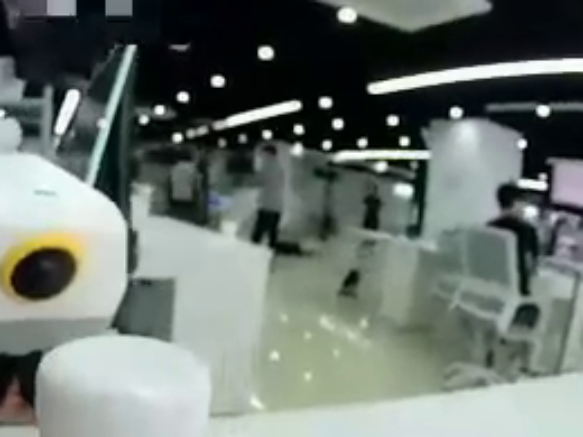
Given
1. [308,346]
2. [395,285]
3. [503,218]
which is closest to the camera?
[503,218]

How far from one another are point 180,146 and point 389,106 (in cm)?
247.2

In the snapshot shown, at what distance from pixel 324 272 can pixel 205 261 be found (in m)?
3.483

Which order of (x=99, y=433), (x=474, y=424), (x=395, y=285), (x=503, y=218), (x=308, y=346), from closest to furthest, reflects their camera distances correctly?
(x=99, y=433) < (x=474, y=424) < (x=503, y=218) < (x=308, y=346) < (x=395, y=285)

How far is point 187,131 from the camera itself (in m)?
4.888

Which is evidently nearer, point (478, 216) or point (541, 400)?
point (541, 400)

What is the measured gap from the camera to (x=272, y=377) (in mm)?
2603

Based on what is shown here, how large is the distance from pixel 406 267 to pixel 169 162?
2490 mm

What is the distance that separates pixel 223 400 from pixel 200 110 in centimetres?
368.9

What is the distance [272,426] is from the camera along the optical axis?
41.9cm

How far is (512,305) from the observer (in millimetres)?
2447

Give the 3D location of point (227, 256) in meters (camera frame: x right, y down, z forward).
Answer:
(-0.248, 0.148, 1.835)

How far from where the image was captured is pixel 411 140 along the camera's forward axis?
214.59 inches

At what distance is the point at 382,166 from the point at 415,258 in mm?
1616

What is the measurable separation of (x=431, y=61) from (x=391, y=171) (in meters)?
1.369

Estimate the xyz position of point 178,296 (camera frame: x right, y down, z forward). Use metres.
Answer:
(-0.431, 0.299, 1.762)

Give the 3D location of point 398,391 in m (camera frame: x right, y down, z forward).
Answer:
(0.668, 0.957, 2.640)

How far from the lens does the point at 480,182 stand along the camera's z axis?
5.123 metres

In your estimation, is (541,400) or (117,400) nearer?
(117,400)

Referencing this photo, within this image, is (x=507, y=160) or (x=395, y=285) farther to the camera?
(x=507, y=160)

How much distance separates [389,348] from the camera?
3506 mm

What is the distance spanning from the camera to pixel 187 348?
1784mm

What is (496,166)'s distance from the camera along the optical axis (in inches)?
200.93
